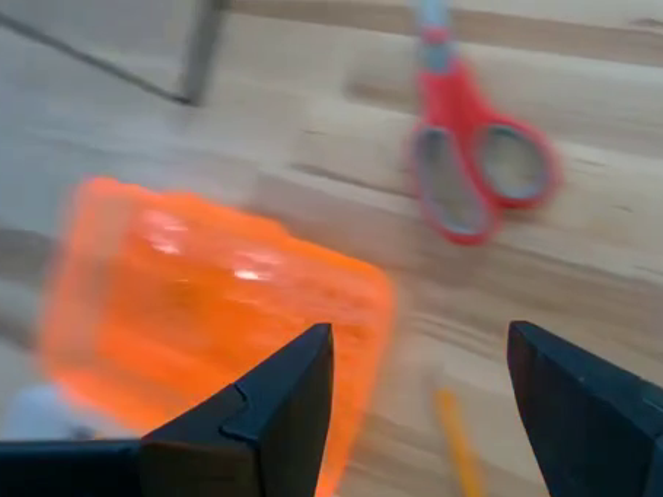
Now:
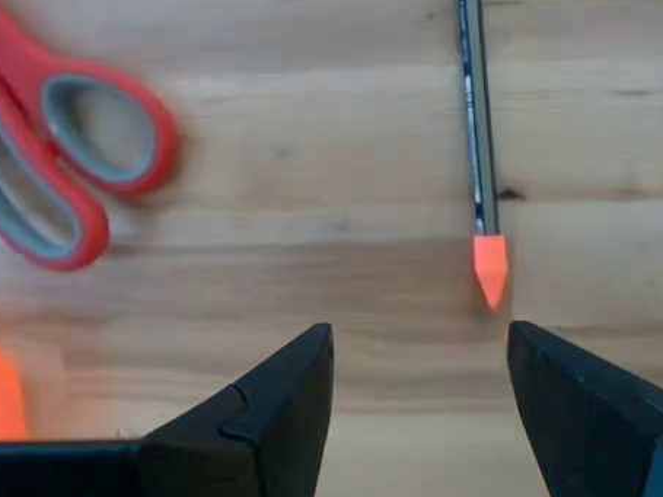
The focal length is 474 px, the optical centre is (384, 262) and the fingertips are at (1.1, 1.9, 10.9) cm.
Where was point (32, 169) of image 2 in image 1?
[459, 177]
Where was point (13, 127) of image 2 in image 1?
[456, 149]
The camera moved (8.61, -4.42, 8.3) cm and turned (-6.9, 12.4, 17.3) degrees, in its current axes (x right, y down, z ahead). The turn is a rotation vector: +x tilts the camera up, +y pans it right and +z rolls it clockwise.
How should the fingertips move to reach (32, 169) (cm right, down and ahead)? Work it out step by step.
Same point in image 1: (459, 177)
Lens distortion: small
Without the rotation = (459, 177) rotated by (6.9, -12.4, -17.3) degrees = (320, 114)
Parallax in x = 320 − 32 = 288 px
Pixels from centre = 320 − 384 = -64 px
Depth = (focal length × move right − pixels from centre × move ahead) / parallax = (474 × 8.61 − (-64) × 8.3) / 288 = (4081.14 − (-531.2)) / 288 = 4612.34 / 288 = 16.0 cm
Right of the camera ≈ -12.1 cm
Down from the camera ≈ -3.2 cm
From the fingertips = (right, down, depth) − fingertips = (-12.1, -3.2, 16.0) − (1.1, 1.9, 10.9) = (-13.2, -5.1, 5.1) cm
Is that point where the fingertips would close? no
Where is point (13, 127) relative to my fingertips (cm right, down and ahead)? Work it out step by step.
Same point in image 1: (456, 149)
Lens distortion: small
Without the rotation = (456, 149) rotated by (6.9, -12.4, -17.3) degrees = (308, 86)
Parallax in x = 308 − 13 = 295 px
Pixels from centre = 308 − 384 = -76 px
Depth = (focal length × move right − pixels from centre × move ahead) / parallax = (474 × 8.61 − (-76) × 8.3) / 295 = (4081.14 − (-630.8)) / 295 = 4711.94 / 295 = 16.0 cm
Right of the camera ≈ -12.7 cm
Down from the camera ≈ -4.6 cm
From the fingertips = (right, down, depth) − fingertips = (-12.7, -4.6, 16.0) − (1.1, 1.9, 10.9) = (-13.8, -6.5, 5.1) cm
Is that point where the fingertips would close? no
